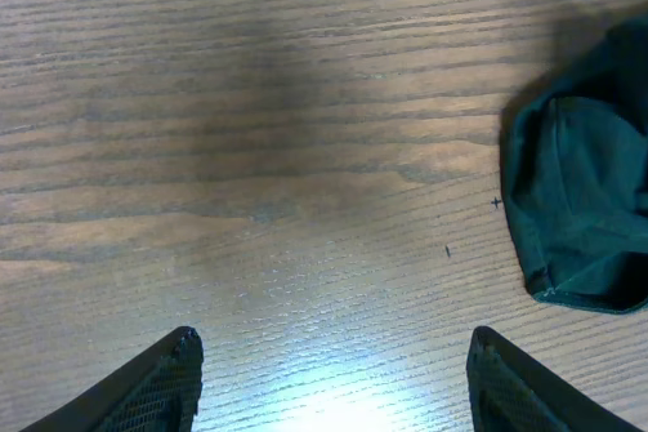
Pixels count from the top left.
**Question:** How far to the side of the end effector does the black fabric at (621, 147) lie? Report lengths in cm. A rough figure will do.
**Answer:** right: 13 cm

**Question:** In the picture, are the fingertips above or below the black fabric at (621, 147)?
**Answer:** below

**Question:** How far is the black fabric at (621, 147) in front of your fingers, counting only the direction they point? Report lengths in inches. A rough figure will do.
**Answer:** 4 in

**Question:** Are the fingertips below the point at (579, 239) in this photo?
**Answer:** yes

